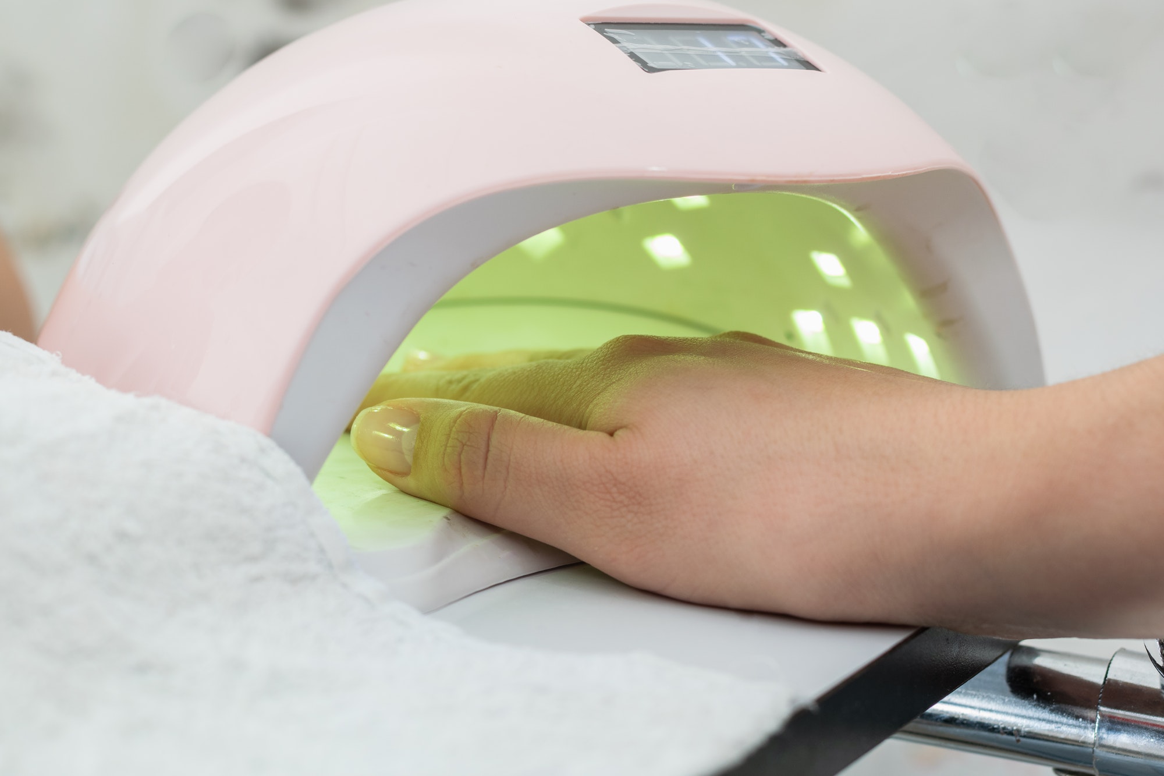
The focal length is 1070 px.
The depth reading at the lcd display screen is 22.7 cm.
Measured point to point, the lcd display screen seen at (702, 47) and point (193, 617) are 15.0 cm apart.
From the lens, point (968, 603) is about 19.3 cm away.
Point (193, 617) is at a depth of 16.5 cm.
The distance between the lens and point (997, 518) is 18.6 cm.
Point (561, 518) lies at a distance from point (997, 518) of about 8.0 cm.
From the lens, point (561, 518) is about 21.2 cm away.
